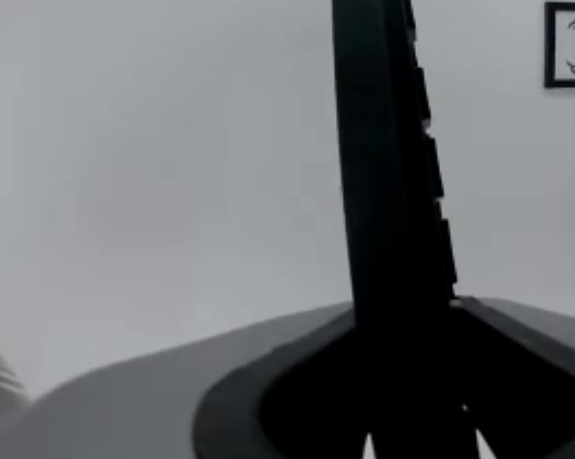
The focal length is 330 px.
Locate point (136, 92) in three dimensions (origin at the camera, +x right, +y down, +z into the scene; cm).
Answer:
(-25.5, -20.3, 51.7)

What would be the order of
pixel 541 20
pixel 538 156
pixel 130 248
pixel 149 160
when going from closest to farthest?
pixel 541 20 → pixel 538 156 → pixel 149 160 → pixel 130 248

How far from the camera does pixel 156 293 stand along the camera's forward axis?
0.72 meters

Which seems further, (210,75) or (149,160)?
(149,160)

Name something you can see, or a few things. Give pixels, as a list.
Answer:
- keyboard (372, 116)

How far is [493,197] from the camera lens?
49.4 cm

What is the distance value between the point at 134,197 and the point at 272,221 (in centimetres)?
25.5

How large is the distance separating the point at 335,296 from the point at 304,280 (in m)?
0.07

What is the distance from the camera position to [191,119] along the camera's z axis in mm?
518

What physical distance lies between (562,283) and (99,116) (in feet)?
3.16

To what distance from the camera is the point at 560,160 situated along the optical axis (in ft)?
1.42

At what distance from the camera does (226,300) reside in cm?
68.7

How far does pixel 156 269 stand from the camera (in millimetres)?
684

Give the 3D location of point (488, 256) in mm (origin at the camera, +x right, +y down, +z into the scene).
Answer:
(371, 70, 558)

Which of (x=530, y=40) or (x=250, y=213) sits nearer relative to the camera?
(x=530, y=40)

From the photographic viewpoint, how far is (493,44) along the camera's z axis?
367 mm

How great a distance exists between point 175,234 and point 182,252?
36mm

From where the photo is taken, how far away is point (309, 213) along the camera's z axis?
21.94 inches
